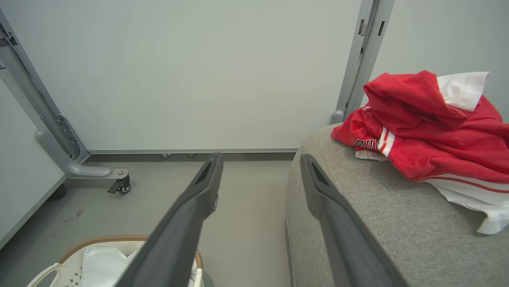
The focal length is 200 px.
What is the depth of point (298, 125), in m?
0.70
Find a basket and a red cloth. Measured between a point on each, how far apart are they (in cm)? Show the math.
Basket: pixel (128, 243), depth ≈ 41.0 cm
Red cloth: pixel (440, 140), depth ≈ 21.5 cm
Difference across the image ≈ 53.1 cm
Depth difference = 41.0 − 21.5 = 19.5 cm
Straight-line distance = √(difference across the image² + depth difference²) = √(53.1² + 19.5²) = 56.6 cm
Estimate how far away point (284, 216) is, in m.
0.61
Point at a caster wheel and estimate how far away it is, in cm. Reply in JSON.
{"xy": [61, 192], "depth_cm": 67.0}
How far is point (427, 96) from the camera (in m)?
0.20
